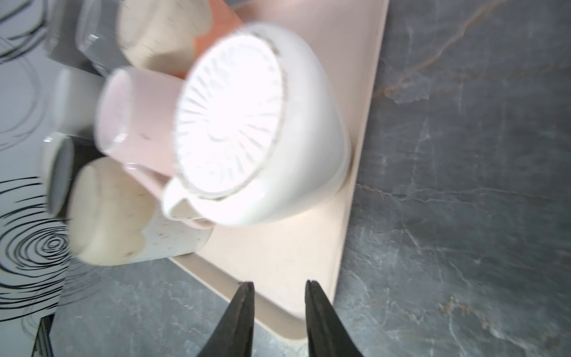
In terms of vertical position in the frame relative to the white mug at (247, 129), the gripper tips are further down.
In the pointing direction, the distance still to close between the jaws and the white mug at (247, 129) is 2 cm.
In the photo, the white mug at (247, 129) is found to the left of the gripper.
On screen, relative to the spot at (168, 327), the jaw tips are higher.
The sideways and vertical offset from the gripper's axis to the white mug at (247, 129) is 1 cm left and 7 cm up.
